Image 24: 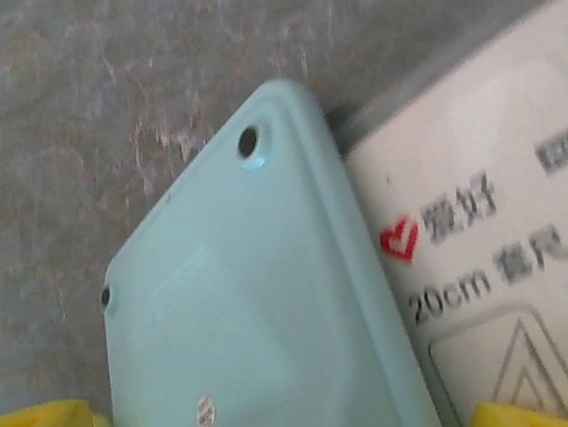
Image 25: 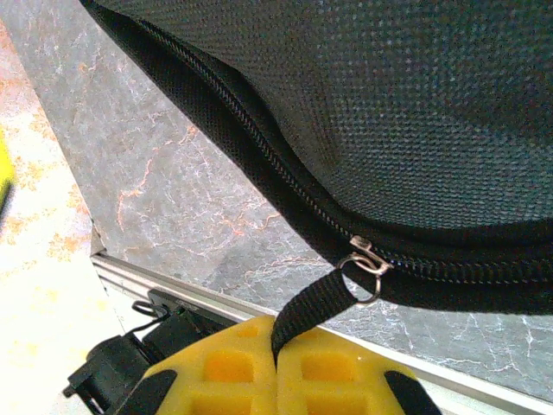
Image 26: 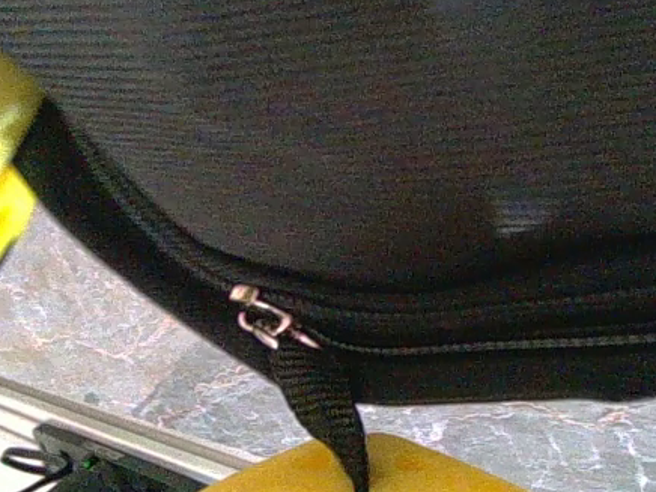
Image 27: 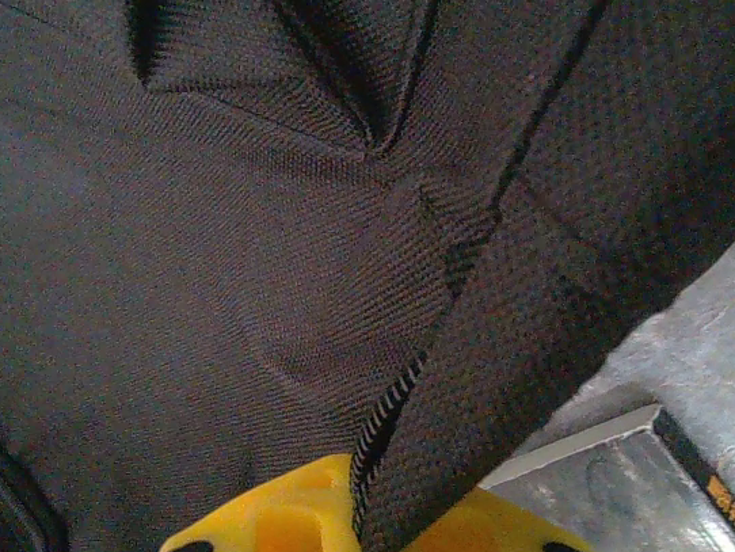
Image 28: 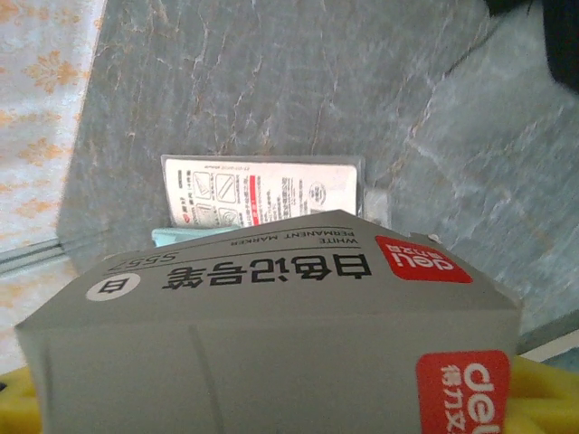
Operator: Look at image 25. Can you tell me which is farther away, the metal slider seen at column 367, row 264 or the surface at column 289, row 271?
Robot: The surface at column 289, row 271.
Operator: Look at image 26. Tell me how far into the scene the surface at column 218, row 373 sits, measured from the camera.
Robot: Approx. 12.6 inches.
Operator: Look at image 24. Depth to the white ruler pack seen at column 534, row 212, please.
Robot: Approx. 3.6 inches.
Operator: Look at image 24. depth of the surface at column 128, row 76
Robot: Approx. 7.9 inches.
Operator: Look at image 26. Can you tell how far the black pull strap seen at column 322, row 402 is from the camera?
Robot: Approx. 3.5 inches.
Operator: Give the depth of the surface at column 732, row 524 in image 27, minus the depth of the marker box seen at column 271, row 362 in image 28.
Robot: 4.2 inches.
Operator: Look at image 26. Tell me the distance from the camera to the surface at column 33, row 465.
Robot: Approx. 19.2 inches.
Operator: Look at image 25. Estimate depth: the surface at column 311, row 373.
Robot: Approx. 2.8 inches.
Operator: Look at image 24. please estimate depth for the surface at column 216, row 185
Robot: Approx. 5.1 inches.
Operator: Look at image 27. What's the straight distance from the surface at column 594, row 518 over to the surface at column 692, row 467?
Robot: Approx. 1.5 inches.
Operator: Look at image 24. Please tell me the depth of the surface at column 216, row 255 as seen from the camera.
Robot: Approx. 4.9 inches.
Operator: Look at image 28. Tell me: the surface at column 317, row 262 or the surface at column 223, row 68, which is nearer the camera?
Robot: The surface at column 317, row 262.
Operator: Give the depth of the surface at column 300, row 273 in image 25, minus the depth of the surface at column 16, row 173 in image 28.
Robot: -8.1 inches.
